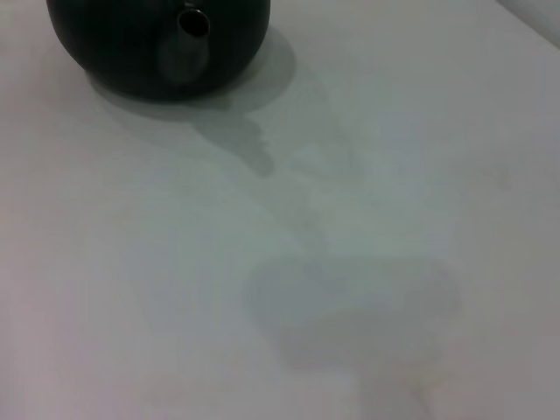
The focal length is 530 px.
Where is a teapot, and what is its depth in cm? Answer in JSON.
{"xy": [158, 50], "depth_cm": 27.0}
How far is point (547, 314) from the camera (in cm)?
25.0
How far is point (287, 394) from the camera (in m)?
0.22
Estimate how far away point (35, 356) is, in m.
0.22
